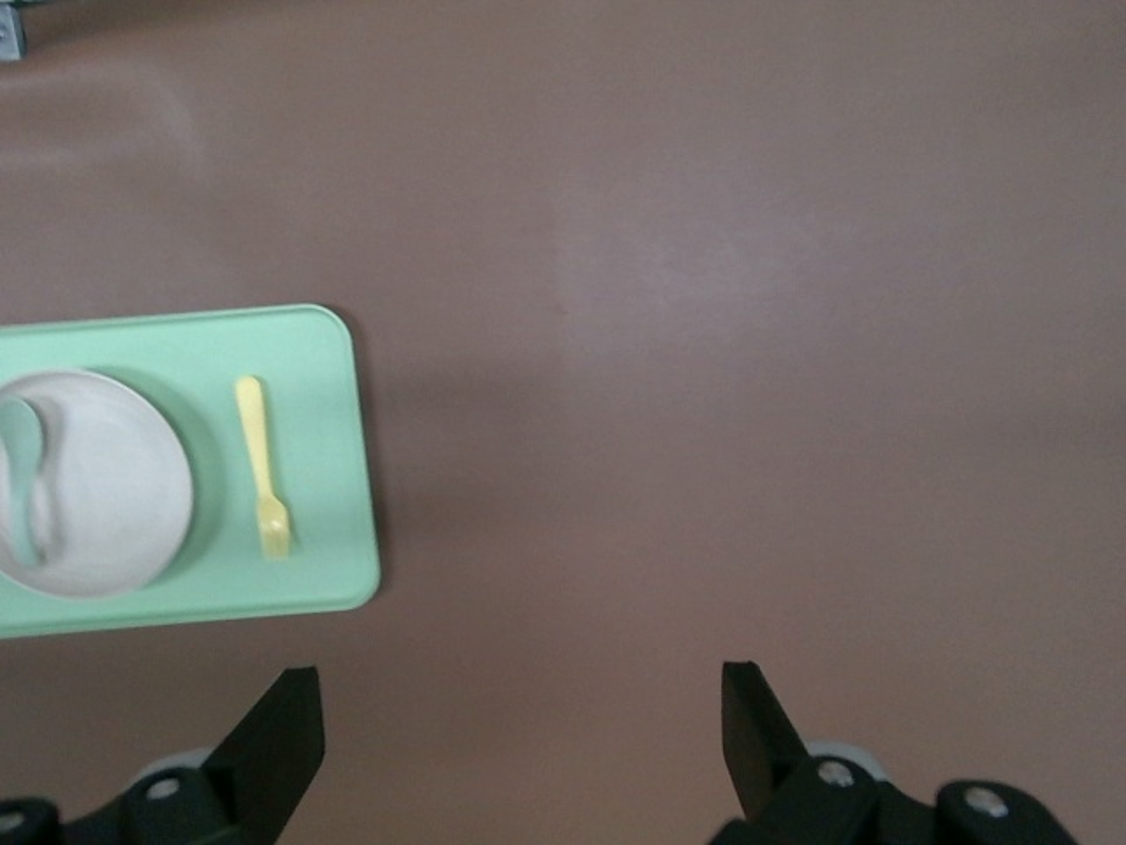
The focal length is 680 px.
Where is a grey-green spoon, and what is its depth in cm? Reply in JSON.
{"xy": [21, 426], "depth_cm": 55.9}
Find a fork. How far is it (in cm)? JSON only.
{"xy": [248, 388], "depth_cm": 57.1}
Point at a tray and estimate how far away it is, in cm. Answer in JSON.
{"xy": [182, 360], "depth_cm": 56.9}
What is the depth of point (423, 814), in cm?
63.8
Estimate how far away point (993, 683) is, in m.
0.63
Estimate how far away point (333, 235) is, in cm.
55.9
